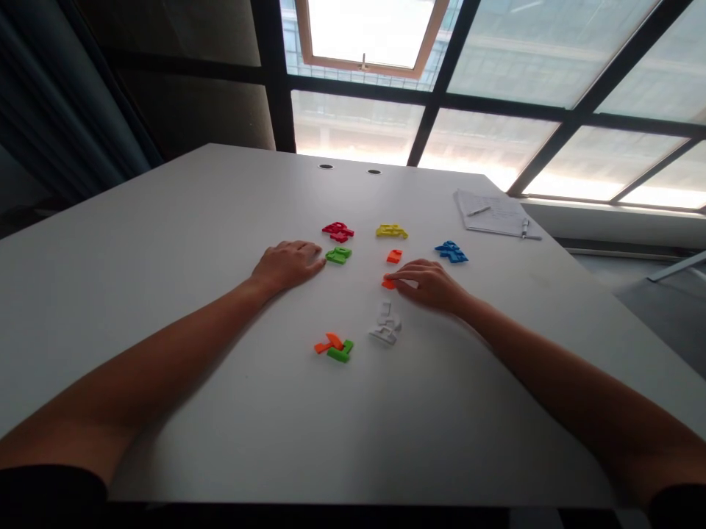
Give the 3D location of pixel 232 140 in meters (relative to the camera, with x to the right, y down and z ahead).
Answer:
(-0.726, -0.995, 1.404)

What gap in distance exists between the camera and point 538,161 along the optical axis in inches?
60.31

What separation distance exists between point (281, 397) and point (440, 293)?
0.941 ft

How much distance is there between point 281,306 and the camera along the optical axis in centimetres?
37.3

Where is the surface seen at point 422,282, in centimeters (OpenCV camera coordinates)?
(11.5, 4.0, 37.9)

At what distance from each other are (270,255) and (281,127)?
1390 millimetres

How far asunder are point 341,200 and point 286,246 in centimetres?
55.0

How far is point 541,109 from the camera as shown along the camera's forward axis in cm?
126.1

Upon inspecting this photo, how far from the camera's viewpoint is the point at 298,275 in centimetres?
40.6

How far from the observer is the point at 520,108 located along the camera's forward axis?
1247mm

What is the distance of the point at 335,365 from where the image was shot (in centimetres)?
31.9

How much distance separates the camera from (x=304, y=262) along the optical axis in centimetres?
42.1

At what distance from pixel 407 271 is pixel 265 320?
25.1 cm

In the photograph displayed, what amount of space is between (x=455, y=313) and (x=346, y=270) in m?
0.224

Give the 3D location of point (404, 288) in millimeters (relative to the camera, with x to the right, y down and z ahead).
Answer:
(93, 58, 408)

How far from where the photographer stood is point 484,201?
0.786 metres

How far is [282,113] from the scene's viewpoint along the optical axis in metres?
1.254
